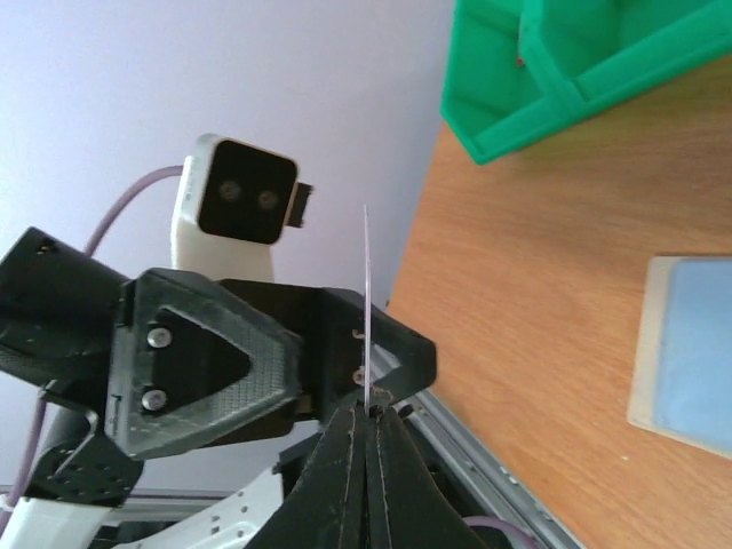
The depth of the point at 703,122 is 0.272 m.
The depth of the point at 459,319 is 0.464 m.
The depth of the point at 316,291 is 0.217 m.
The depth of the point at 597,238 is 0.327 m.
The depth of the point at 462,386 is 0.436 m.
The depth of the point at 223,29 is 0.548 m.
